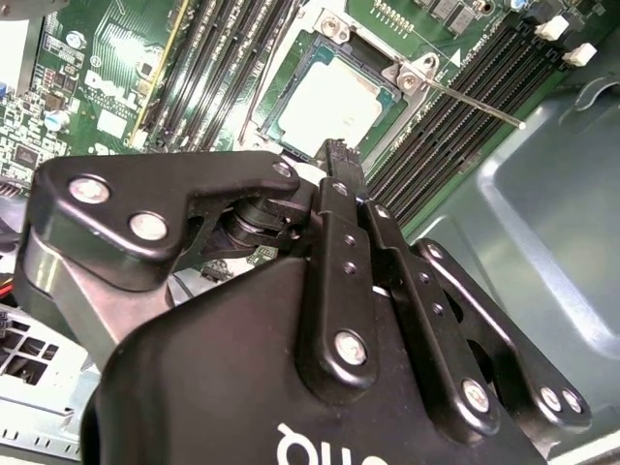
> Does the cpu surpass 2.6 inches in width? Return a boolean.
False
> please estimate depth for the cpu
Report lengths in inches.
Approx. 7.7 inches.
